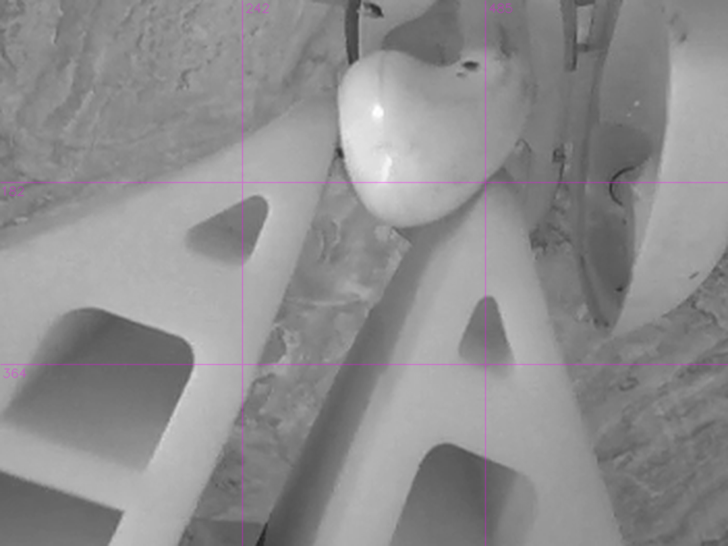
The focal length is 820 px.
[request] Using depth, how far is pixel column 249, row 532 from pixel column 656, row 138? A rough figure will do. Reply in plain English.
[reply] It comes to 26 inches.
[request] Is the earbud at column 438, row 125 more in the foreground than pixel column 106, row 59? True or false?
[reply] true
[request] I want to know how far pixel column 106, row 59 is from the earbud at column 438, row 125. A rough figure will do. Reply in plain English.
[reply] Straight line: 12 inches.
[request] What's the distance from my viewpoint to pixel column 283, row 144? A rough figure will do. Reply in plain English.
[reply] Estimated at 3 inches.
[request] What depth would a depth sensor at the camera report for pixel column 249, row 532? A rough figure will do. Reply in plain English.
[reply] Roughly 26 inches from the viewpoint.
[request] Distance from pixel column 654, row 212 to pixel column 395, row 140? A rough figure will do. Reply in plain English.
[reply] My estimate is 1 inch.
